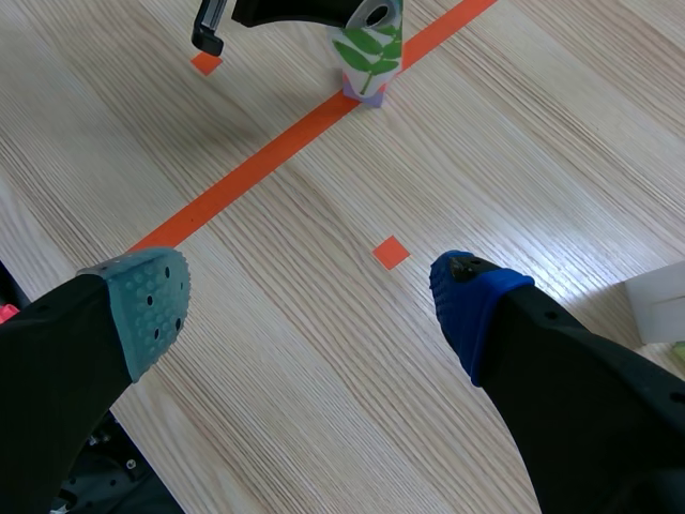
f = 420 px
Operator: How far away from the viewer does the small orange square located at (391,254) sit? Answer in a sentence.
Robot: Its depth is about 0.306 m.
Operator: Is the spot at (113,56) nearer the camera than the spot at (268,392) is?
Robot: nope
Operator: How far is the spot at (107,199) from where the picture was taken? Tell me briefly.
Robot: 0.308 m.
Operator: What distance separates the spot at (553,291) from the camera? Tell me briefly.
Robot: Close to 0.303 m.
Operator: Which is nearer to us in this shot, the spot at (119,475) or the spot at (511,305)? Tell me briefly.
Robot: Going with the spot at (511,305).
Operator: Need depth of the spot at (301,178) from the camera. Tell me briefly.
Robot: About 0.319 m.
